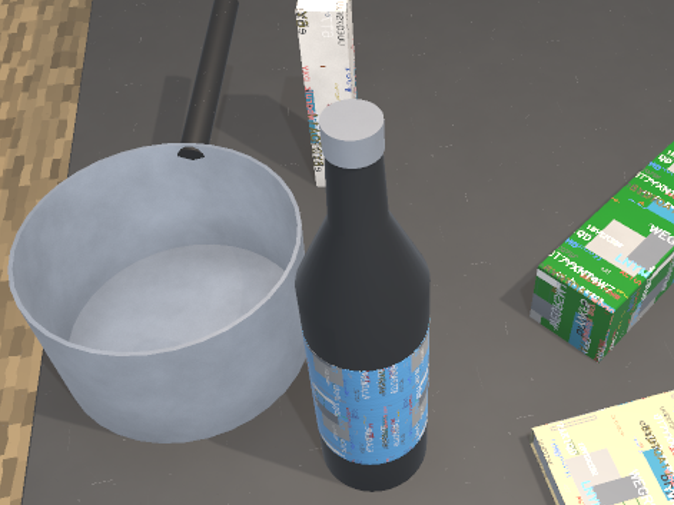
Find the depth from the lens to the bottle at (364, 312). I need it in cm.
about 44.8 centimeters
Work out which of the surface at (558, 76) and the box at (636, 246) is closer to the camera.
the box at (636, 246)
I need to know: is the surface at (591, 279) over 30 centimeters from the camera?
yep
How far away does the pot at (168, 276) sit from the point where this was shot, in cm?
about 73.2 centimeters
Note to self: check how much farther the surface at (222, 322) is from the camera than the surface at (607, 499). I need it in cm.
about 14.3 centimeters
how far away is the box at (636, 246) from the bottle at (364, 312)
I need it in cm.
about 29.0 centimeters
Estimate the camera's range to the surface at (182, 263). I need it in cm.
about 74.0 centimeters
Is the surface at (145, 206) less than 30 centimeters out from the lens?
nope
